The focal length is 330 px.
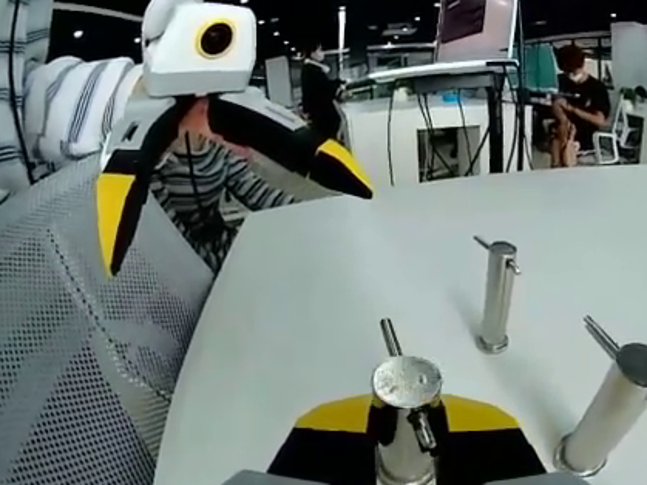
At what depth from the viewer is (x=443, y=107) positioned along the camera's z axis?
164.6cm

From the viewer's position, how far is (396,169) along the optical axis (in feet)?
6.063

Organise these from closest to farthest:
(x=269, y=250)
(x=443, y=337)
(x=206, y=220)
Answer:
1. (x=443, y=337)
2. (x=269, y=250)
3. (x=206, y=220)

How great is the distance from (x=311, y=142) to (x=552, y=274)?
20.0 cm

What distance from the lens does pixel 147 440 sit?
15.9 centimetres

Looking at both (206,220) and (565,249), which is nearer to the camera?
(565,249)

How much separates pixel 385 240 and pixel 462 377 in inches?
6.75

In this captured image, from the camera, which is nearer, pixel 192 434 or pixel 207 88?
pixel 192 434

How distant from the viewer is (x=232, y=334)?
0.715 feet

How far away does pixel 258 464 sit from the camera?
4.94 inches

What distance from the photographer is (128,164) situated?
14.0 centimetres

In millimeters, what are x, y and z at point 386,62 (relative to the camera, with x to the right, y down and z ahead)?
(872, -2849, 4540)

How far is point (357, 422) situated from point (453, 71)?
489 millimetres

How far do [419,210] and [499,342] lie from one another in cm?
21.7

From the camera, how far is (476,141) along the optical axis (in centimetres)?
182.4

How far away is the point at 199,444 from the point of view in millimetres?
139

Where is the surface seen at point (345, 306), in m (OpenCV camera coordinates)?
(0.014, 0.044, 0.223)
